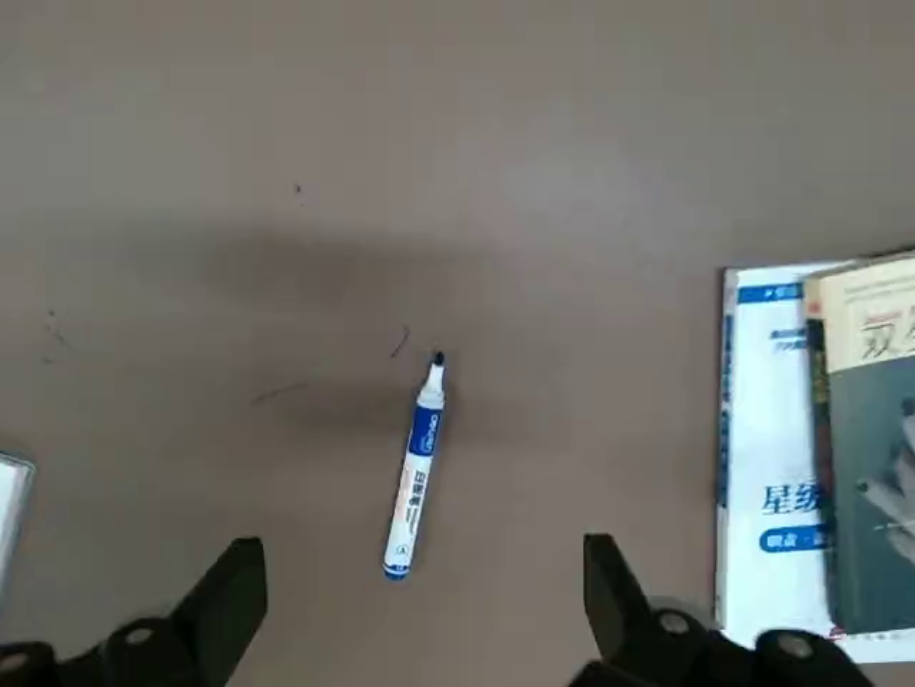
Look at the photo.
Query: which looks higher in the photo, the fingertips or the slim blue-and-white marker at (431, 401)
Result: the slim blue-and-white marker at (431, 401)
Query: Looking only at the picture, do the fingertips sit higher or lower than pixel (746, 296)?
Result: lower
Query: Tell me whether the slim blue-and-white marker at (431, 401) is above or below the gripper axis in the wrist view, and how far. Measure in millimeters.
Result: 8 up
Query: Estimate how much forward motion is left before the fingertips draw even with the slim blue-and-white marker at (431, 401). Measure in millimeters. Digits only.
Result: 147
